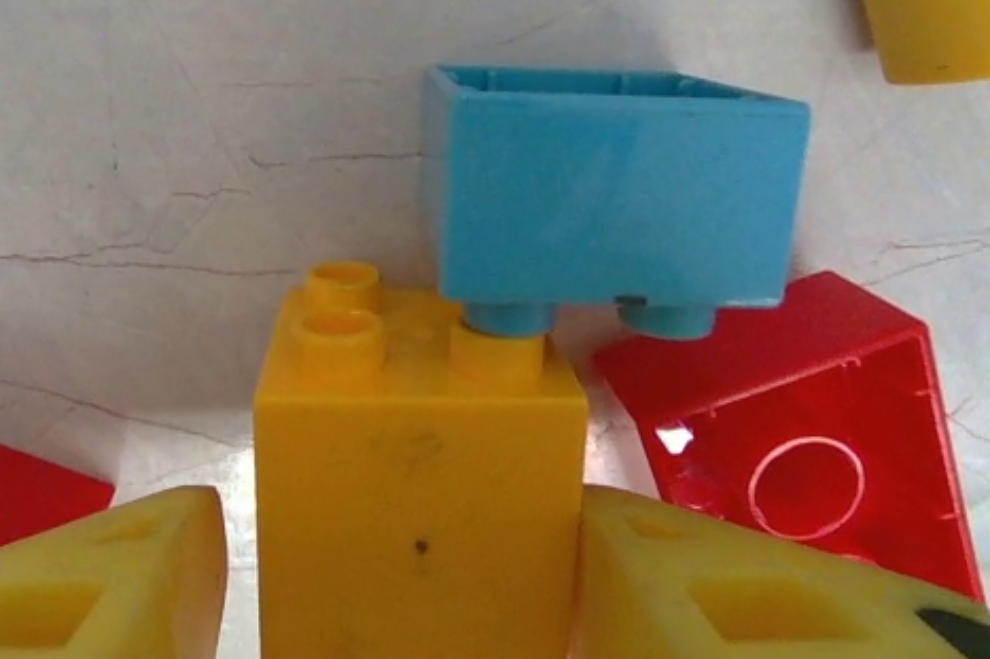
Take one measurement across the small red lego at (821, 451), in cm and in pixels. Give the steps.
Physical size ~ 3.1 cm
Edges: (659, 486), (943, 426)
Size in pixels = sqrt((943 - 659)**2 + (486 - 426)**2) = 290 px
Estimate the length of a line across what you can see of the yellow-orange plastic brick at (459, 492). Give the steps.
Physical size ~ 3.1 cm
Edges: (257, 492), (579, 492)
Size in pixels = 579 - 257 = 322 px
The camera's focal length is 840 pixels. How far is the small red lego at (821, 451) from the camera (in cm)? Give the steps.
Distance from the camera = focal length * physical size / size in pixels = 840 * 3.1 / 290 = 9.0 cm
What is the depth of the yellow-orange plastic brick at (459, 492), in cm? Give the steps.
Distance from the camera = focal length * physical size / size in pixels = 840 * 3.1 / 322 = 8.1 cm
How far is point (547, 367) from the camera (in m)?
0.083
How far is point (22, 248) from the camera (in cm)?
10.5
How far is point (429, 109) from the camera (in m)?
0.093
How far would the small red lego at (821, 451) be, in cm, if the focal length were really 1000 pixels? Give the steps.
Distance from the camera = focal length * physical size / size in pixels = 1000 * 3.1 / 290 = 10.7 cm
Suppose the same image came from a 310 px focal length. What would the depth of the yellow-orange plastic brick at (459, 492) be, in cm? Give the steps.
Distance from the camera = focal length * physical size / size in pixels = 310 * 3.1 / 322 = 3.0 cm
